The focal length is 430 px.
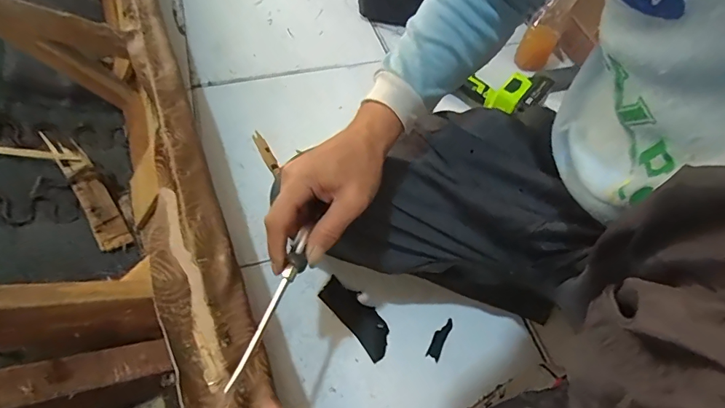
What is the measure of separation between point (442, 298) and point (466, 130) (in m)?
0.238

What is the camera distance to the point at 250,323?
1.313ft

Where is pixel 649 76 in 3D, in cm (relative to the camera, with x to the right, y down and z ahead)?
(16.8, -7.4, 25.0)

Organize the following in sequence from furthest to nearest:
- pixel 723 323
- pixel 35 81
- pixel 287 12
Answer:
pixel 287 12 → pixel 35 81 → pixel 723 323

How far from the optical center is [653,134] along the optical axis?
0.264m

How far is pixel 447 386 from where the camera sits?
0.535 m

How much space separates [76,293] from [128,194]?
0.273 meters

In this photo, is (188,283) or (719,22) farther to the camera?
(188,283)

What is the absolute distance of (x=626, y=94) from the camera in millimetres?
281

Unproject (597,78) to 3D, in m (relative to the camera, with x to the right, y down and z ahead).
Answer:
(0.203, -0.109, 0.371)

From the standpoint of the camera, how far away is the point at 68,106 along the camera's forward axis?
62.7 centimetres

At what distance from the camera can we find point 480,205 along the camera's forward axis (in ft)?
1.448

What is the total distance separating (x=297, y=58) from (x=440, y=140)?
1.595 feet

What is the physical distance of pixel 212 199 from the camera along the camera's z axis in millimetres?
484

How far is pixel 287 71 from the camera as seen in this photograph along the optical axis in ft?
2.785

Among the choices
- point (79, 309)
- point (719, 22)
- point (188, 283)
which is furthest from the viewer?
point (188, 283)

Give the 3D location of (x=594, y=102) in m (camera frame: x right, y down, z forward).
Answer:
(0.199, -0.087, 0.367)

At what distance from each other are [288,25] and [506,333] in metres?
0.757

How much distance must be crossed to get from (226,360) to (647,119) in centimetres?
35.9

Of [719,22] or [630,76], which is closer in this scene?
[719,22]

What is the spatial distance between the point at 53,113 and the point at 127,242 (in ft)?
0.835

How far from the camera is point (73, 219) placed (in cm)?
53.6
